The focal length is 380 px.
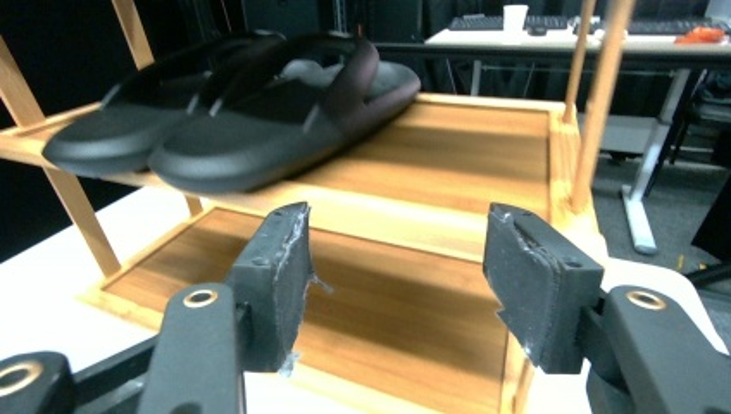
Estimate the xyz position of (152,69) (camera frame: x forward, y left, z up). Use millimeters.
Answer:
(306, 175, 113)

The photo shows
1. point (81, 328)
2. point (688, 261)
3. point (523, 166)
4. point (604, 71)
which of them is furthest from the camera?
point (688, 261)

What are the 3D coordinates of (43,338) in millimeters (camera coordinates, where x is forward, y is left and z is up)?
(369, 319, -131)

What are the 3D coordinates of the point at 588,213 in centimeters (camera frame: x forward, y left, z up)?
(17.8, -10.7, -0.3)

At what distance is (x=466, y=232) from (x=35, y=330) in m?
0.450

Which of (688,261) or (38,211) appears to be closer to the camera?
(38,211)

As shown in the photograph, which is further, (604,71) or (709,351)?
(604,71)

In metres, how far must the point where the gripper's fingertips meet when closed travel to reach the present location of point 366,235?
0.079

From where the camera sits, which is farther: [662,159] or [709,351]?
[662,159]

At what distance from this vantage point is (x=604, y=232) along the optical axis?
59.55 inches

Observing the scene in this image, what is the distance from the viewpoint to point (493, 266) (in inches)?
3.73

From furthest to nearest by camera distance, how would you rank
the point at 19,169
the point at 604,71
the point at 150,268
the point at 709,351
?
the point at 19,169 → the point at 150,268 → the point at 604,71 → the point at 709,351

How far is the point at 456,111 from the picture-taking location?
0.334 metres

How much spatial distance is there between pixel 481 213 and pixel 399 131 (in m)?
0.127

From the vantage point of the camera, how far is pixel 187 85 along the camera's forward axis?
33.8cm

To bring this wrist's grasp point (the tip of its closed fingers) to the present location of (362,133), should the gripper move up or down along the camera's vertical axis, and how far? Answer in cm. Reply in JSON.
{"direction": "up", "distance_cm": 5.8}

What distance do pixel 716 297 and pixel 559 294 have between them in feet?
5.211

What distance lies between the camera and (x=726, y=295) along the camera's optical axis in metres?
1.194

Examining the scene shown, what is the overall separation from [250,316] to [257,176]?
0.139 meters

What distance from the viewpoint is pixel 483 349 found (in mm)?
331

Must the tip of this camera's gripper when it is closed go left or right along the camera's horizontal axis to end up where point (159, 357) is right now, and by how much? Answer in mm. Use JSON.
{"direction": "left", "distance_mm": 38}

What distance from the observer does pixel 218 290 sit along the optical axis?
0.067 meters

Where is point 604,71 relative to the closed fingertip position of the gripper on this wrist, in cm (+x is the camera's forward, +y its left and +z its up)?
(3.4, -8.6, 6.0)

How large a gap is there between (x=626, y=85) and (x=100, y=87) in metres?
2.188

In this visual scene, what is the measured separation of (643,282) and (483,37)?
1092 mm

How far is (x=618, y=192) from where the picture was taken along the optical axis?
1.756m

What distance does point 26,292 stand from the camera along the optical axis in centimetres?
42.8
